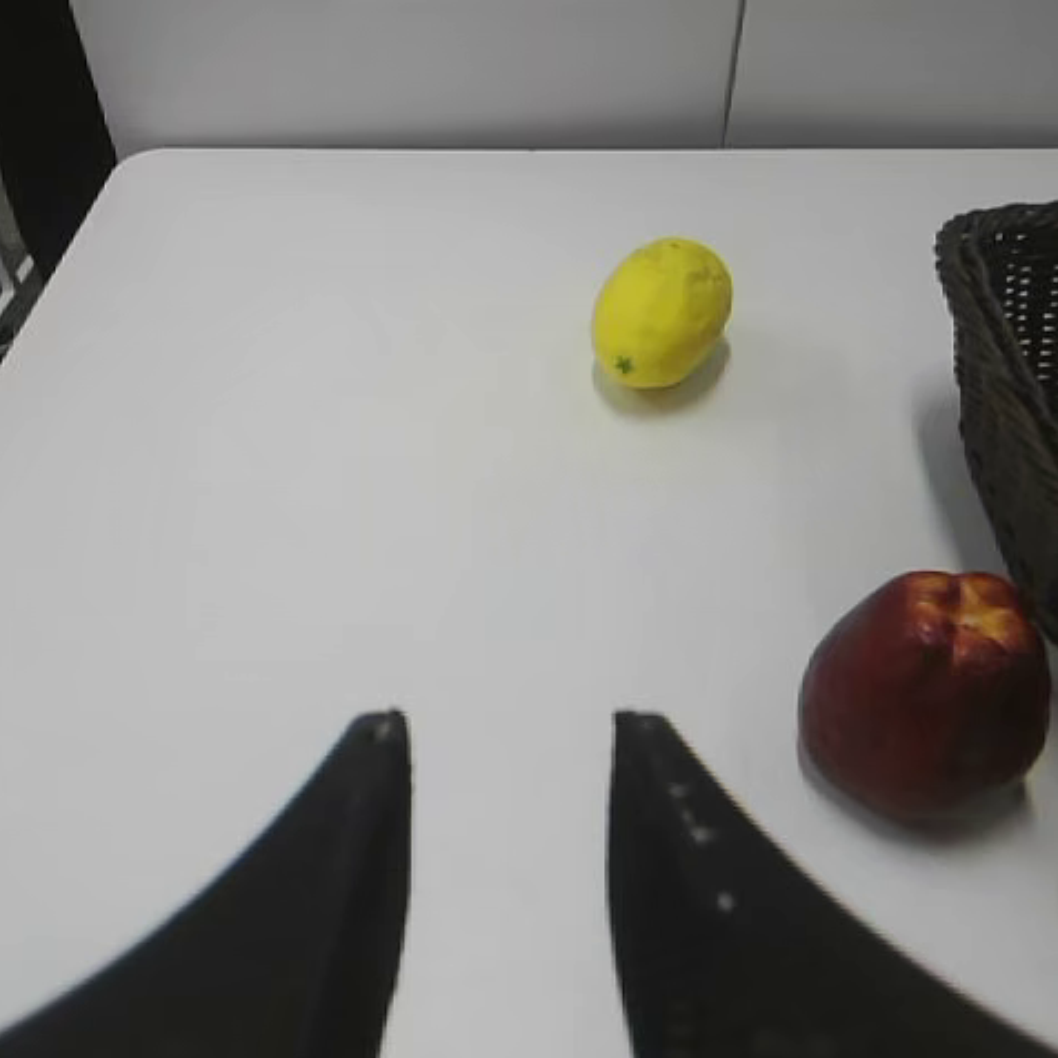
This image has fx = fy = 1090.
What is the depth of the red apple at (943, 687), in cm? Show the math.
Actual span ≈ 8.1 cm
Edges: (810, 760), (1038, 636)
Span in pixels = √((1038 - 810)² + (760 - 636)²) = 260 px
Distance from the camera = focal length · actual span / span in pixels = 1090 · 8.1 / 260 = 34.0 cm
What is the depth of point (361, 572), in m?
0.446
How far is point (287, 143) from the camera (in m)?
0.682
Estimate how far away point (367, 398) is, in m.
0.516
